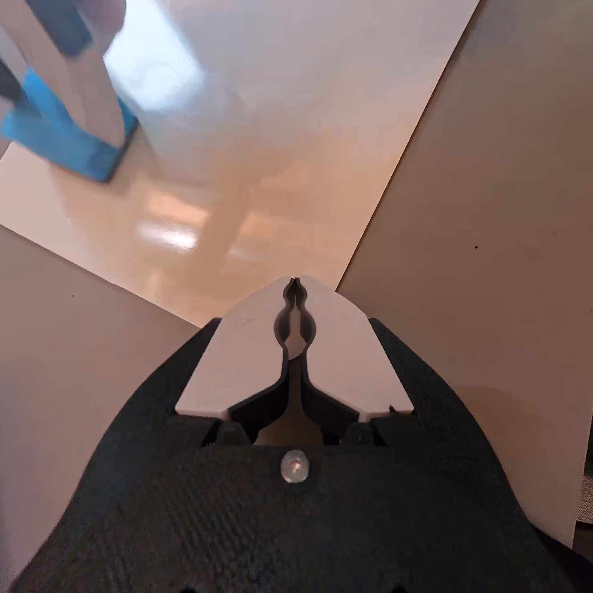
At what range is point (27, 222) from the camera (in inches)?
6.25

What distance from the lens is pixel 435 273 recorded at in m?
0.15

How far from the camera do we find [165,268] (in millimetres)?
153

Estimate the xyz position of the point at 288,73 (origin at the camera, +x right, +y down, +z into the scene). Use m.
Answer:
(-0.005, -0.143, 0.160)

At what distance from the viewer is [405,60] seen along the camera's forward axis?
15.8 centimetres

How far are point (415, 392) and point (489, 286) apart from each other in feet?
0.38

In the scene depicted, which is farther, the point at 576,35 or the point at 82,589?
the point at 576,35

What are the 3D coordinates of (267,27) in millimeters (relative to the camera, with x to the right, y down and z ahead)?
(-19, -177, 163)

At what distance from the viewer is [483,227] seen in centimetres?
14.8

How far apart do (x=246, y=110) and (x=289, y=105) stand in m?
0.03

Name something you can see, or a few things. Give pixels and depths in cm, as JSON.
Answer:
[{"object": "beige table", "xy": [481, 288], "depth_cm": 14.5}, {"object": "glossy whiteboard", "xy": [288, 144], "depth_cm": 15.7}, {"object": "blue eraser", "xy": [60, 141], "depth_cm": 13.6}]

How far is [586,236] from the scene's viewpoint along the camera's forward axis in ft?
0.47

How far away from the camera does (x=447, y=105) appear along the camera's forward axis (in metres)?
0.15

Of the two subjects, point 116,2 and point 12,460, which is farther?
point 12,460

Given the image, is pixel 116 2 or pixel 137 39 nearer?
pixel 116 2

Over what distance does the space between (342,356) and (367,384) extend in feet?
0.04

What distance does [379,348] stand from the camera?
83 millimetres

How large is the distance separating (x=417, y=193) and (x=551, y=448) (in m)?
0.16
